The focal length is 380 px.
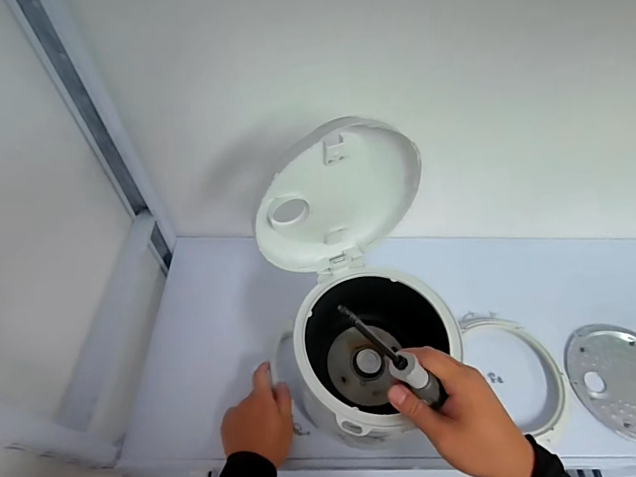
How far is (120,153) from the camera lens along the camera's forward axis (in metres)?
0.571

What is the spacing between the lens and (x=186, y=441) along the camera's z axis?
569 millimetres

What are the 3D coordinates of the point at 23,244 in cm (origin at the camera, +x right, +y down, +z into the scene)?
(-35.4, 0.7, 45.9)

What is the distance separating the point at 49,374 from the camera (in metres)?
0.482

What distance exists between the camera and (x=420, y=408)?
0.357 meters

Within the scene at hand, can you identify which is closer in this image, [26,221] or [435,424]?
[435,424]

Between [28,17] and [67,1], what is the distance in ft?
0.162

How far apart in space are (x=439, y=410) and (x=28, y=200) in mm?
521

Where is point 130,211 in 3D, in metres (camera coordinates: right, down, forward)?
(-0.326, -0.046, 0.663)

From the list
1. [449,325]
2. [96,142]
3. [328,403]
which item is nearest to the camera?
[328,403]

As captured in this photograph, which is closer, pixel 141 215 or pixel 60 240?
pixel 60 240

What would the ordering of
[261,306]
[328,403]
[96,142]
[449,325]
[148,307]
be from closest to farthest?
[328,403] → [449,325] → [96,142] → [261,306] → [148,307]

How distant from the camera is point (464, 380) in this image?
34.5 cm

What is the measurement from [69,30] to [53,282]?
0.309 m

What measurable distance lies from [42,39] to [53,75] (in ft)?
0.132

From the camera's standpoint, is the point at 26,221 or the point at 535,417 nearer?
the point at 26,221

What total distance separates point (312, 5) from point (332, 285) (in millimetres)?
504

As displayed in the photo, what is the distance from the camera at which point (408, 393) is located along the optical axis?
368 millimetres

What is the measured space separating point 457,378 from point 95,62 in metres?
0.544

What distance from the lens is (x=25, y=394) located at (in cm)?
44.2

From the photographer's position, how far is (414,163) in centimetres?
44.3

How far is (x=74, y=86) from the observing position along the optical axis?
503 mm

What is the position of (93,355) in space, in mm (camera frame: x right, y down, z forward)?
(-331, 172, 562)
